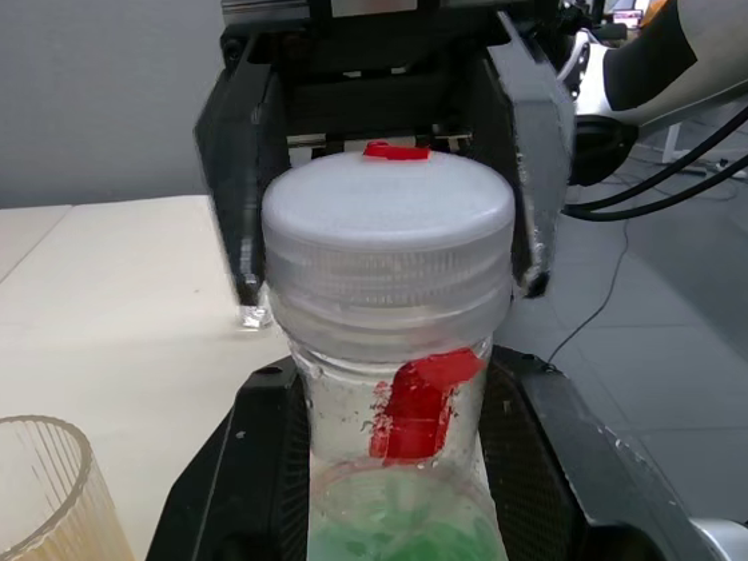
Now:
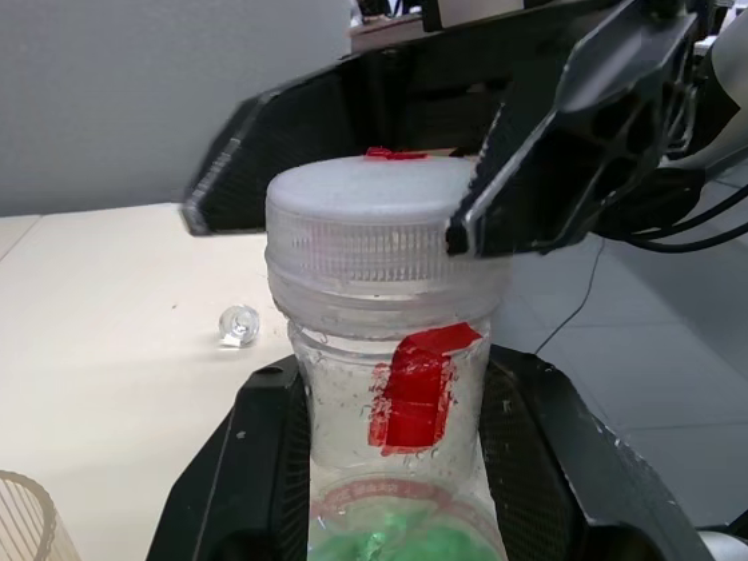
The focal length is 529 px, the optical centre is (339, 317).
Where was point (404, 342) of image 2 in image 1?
moved
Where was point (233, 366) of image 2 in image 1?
[251, 345]
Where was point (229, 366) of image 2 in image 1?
[247, 345]
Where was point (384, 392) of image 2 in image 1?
moved
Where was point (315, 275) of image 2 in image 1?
moved
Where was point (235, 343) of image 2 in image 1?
[254, 325]
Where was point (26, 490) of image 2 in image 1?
[66, 434]
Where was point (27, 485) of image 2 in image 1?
[68, 429]
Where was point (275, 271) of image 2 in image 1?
moved
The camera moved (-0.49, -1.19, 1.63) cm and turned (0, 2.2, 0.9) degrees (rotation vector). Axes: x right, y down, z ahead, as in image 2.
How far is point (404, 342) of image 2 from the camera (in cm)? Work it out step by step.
Same point in image 1: it moved, so can't triangulate
Estimated depth ≈ 7.4 cm
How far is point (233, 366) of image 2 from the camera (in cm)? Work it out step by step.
Same point in image 1: (251, 345)
Lens distortion: small
Corrected for the turn = (251, 345) rotated by (0, -2.2, -0.9) degrees = (230, 347)
Disparity in y = 347 − 366 = -19 px
Pixels from centre = 347 − 317 = 30 px
Depth = (focal length × move down − pixels from centre × move ahead) / disparity = (529 × (-1.19) − 30 × 1.63) / (-19) = (-629.51 − 48.9) / (-19) = -678.41 / (-19) = 35.7 cm
